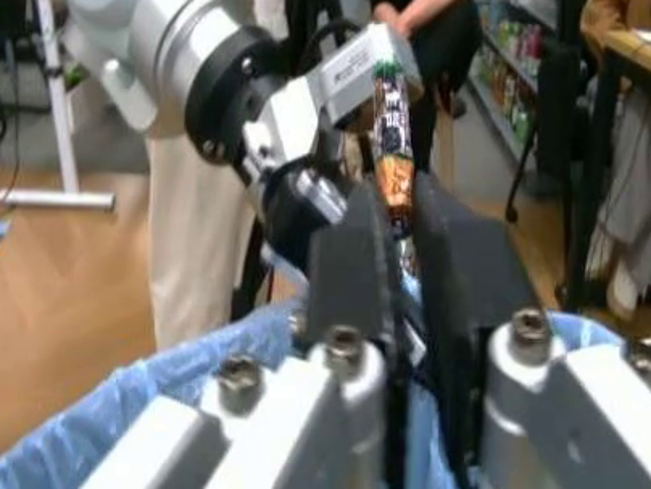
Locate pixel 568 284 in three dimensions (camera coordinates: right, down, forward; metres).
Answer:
(0.850, 0.106, 1.807)

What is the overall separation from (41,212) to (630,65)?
239.1cm

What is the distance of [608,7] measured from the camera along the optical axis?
1.594 m

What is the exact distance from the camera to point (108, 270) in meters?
2.083

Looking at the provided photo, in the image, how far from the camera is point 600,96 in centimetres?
155.3

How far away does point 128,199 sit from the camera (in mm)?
2518

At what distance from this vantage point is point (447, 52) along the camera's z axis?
1.590 metres

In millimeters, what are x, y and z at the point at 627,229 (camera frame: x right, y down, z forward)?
(964, -35, 1628)

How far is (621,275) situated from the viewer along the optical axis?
175.4 centimetres

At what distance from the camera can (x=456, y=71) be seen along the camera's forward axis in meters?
1.651

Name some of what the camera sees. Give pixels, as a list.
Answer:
- thin dark wrapper [392, 150]

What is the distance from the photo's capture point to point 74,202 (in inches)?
94.95

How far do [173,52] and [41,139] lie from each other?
3.015 metres

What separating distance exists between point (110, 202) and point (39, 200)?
0.324 m

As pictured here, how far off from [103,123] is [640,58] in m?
2.878
